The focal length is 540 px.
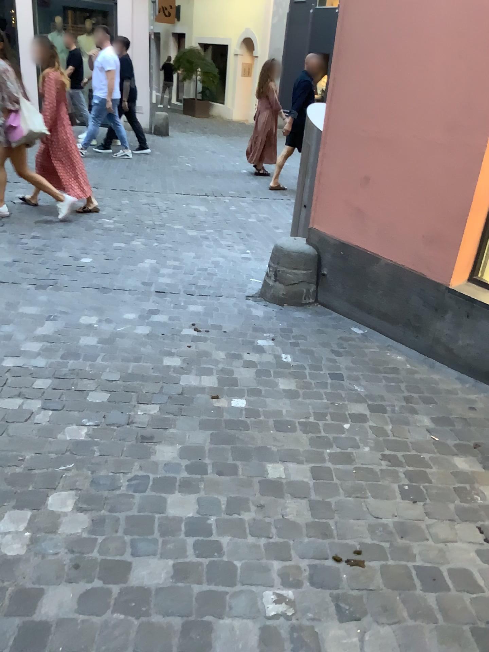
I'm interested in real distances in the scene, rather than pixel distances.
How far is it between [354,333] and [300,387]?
0.83m

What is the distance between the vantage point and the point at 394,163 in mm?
3025

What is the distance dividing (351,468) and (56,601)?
3.68ft

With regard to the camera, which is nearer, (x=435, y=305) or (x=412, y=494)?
(x=412, y=494)

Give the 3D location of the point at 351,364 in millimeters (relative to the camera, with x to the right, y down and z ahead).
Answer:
(586, 246, 2932)

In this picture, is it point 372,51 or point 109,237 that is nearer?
point 372,51

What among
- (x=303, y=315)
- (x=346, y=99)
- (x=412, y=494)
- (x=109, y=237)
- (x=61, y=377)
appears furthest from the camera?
(x=109, y=237)

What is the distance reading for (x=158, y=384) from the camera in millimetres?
2547

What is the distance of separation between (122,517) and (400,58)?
2.63 metres

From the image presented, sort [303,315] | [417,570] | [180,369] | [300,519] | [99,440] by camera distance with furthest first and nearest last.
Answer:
[303,315]
[180,369]
[99,440]
[300,519]
[417,570]

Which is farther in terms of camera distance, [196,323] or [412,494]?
[196,323]

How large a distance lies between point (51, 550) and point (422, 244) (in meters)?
2.35

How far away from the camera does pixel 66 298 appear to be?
3488 millimetres

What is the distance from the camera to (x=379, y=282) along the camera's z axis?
10.8ft

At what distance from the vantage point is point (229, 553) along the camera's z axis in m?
1.62

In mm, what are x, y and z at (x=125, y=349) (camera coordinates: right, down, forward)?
(-632, 160, 2875)

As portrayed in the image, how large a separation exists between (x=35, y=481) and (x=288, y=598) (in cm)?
93

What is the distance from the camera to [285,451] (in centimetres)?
214

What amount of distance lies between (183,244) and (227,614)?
368cm

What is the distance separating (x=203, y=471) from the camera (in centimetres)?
199

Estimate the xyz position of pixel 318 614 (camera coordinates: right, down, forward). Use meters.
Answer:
(0.20, 0.79, 1.45)

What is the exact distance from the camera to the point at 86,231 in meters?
4.86

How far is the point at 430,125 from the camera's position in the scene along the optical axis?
2789mm
